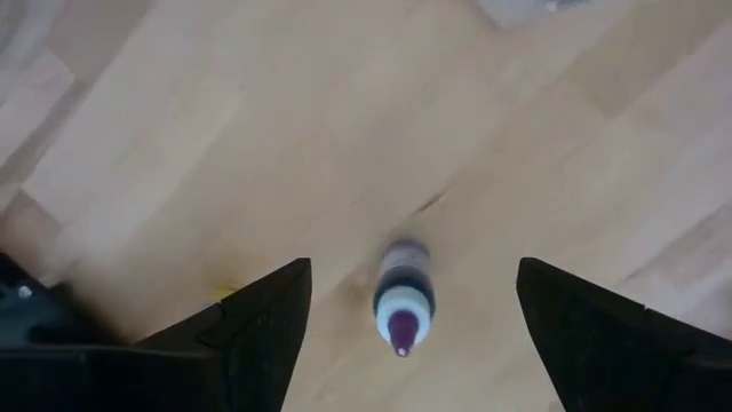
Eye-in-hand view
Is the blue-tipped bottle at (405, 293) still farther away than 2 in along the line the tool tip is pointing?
Yes

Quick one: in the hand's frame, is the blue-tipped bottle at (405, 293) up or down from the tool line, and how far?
1.9 in down

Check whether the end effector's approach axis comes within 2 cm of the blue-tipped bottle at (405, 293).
No

